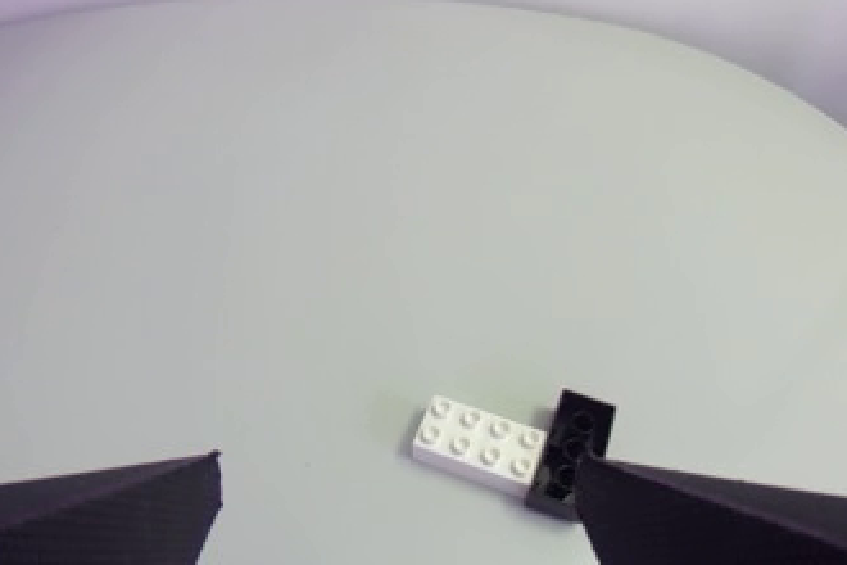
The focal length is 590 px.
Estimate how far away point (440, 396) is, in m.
0.303
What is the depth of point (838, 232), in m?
0.416
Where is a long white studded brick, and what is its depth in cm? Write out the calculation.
Pixel: (483, 448)
Opposite edges: (420, 425), (534, 465)
Size in the image = sqrt((534 - 420)^2 + (465 - 425)^2) = 121 px
True size: about 6.0 cm
Depth = focal length * true size / size in the image = 590 * 6.0 / 121 = 29.3 cm
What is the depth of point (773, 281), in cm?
37.9
